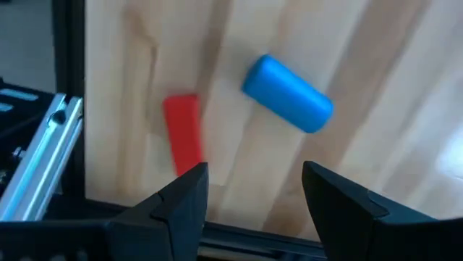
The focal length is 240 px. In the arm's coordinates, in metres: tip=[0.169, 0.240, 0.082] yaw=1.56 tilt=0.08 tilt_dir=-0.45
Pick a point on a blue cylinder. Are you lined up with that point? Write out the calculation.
Blue cylinder: at (288, 94)
Where the gripper would land: (252, 106)
Gap right in the picture ≈ 0.024 m
Gap up in the picture ≈ 0.017 m
Picture right, in the arm's axes = (cos(yaw), sin(yaw)) = (cos(1.56), sin(1.56)) = (0.011, 1.000)
Picture up, in the arm's axes = (-sin(yaw), cos(yaw)) = (-1.000, 0.011)
Move = gap right × picture right + gap up × picture up = 0.024 × (0.011, 1.000) + 0.017 × (-1.000, 0.011) = (-0.017, 0.024) m
Target = tip + move = (0.169, 0.240) + (-0.017, 0.024) = (0.152, 0.264) m
Distance to move = √((-0.017)² + 0.024²) = 0.029 m
Lined up (within 0.02 m)? 0.029 ≥ 0.02, so no
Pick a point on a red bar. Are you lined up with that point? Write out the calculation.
Red bar: at (183, 133)
Where the gripper would land: (252, 106)
Gap right in the picture ≈ -0.056 m
Gap up in the picture ≈ -0.019 m
Picture right, in the arm's axes = (cos(yaw), sin(yaw)) = (cos(1.56), sin(1.56)) = (0.011, 1.000)
Picture up, in the arm's axes = (-sin(yaw), cos(yaw)) = (-1.000, 0.011)
Move = gap right × picture right + gap up × picture up = -0.056 × (0.011, 1.000) + (-0.019) × (-1.000, 0.011) = (0.018, -0.056) m
Target = tip + move = (0.169, 0.240) + (0.018, -0.056) = (0.187, 0.184) m
Distance to move = √(0.018² + (-0.056)²) = 0.059 m
Lined up (within 0.02 m)? 0.059 ≥ 0.02, so no
